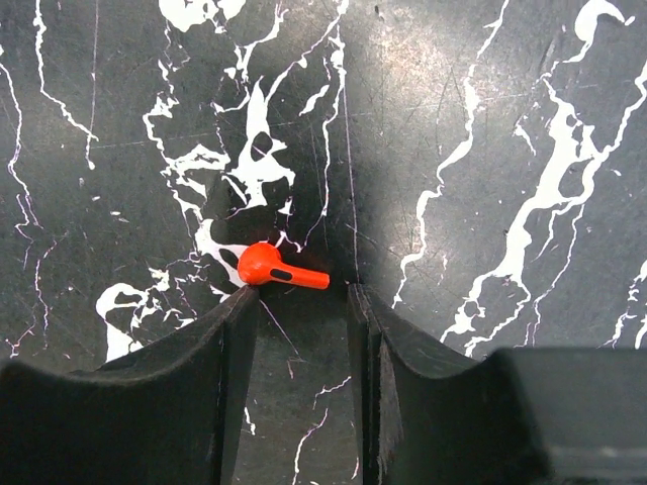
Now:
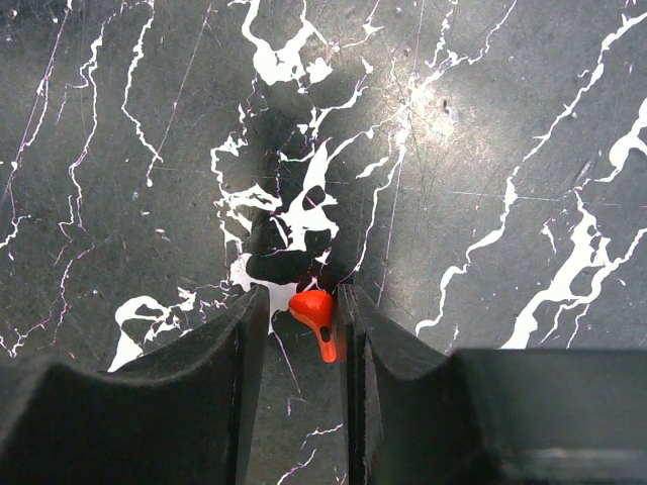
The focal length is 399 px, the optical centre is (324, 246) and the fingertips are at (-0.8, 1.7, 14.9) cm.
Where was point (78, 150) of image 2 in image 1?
[11, 145]
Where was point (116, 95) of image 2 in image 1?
[32, 78]
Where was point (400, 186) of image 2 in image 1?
[349, 114]
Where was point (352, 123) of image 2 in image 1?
[281, 55]
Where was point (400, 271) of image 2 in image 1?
[371, 207]
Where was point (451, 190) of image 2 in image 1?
[405, 107]
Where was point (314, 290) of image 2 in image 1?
[285, 245]
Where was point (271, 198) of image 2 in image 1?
[217, 156]
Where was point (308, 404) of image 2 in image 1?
[309, 364]
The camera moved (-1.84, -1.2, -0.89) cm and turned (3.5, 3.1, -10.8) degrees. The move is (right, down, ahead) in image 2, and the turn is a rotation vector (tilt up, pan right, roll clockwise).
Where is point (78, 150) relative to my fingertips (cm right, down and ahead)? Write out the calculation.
In image 1: (11, 145)
Lens distortion: small
Corrected for the turn = (11, 145) rotated by (-3.5, -3.1, 10.8) degrees = (4, 107)
Shift in x = 4 - 78 = -74 px
Pixels from centre = 4 - 324 = -320 px
Depth = (focal length * move right - pixels from centre * move ahead) / shift = (399 * (-1.84) - (-320) * (-0.89)) / (-74) = (-734.16 - 284.8) / (-74) = -1018.96 / (-74) = 13.8 cm
Right of the camera = (x - centre x) * depth / focal length = (78 - 324) * 13.8 / 399 = -8.5 cm
Down from the camera = (y - centre y) * depth / focal length = (150 - 246) * 13.8 / 399 = -3.3 cm
From the fingertips = (right, down, depth) - fingertips = (-8.5, -3.3, 13.8) - (-0.8, 1.7, 14.9) = (-7.7, -5.0, -1.1) cm
Would closing now pinch that exact spot? no
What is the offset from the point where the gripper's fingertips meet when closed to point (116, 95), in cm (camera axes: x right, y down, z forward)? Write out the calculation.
In image 1: (32, 78)
Lens distortion: small
Corrected for the turn = (32, 78) rotated by (-3.5, -3.1, 10.8) degrees = (42, 46)
Shift in x = 42 - 116 = -74 px
Pixels from centre = 42 - 324 = -282 px
Depth = (focal length * move right - pixels from centre * move ahead) / shift = (399 * (-1.84) - (-282) * (-0.89)) / (-74) = (-734.16 - 250.98) / (-74) = -985.14 / (-74) = 13.3 cm
Right of the camera = (x - centre x) * depth / focal length = (116 - 324) * 13.3 / 399 = -6.9 cm
Down from the camera = (y - centre y) * depth / focal length = (95 - 246) * 13.3 / 399 = -5.0 cm
From the fingertips = (right, down, depth) - fingertips = (-6.9, -5.0, 13.3) - (-0.8, 1.7, 14.9) = (-6.1, -6.7, -1.6) cm
Would closing now pinch that exact spot? no
